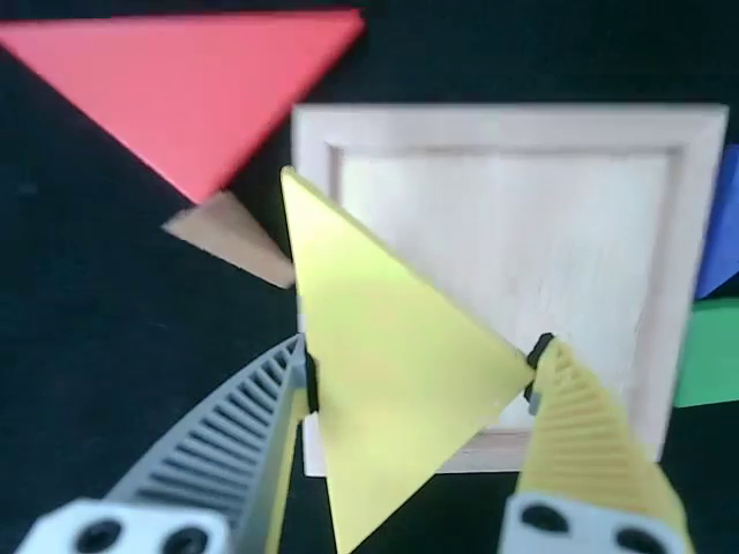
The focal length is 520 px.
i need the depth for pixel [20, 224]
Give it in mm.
154 mm
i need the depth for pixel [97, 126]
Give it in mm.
145 mm
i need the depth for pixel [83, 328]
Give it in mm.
165 mm
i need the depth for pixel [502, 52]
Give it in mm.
146 mm
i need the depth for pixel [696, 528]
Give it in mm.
199 mm
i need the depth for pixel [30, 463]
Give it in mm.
180 mm
